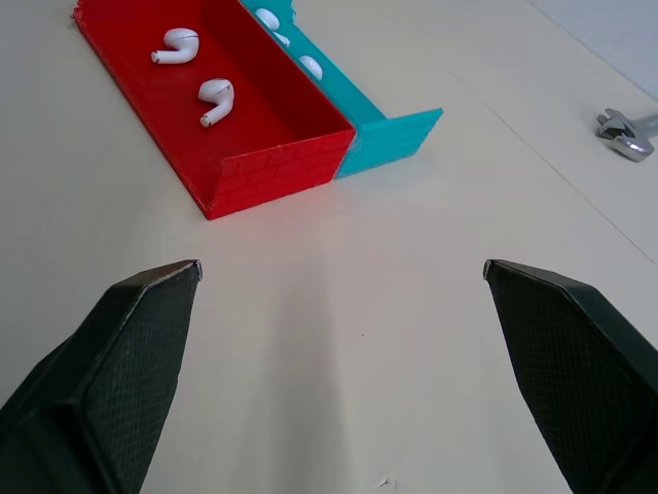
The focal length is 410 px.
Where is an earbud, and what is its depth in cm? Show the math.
Position in the image: (181, 38)
Endpoints: (175, 29), (175, 63)
Apparent span = 63 - 29 = 34 px
Physical span ≈ 2.0 cm
Depth = focal length × physical span / apparent span = 410 × 2.0 / 34 = 24.1 cm
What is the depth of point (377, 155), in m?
0.24
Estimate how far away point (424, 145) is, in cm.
28.8
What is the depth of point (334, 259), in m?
0.20
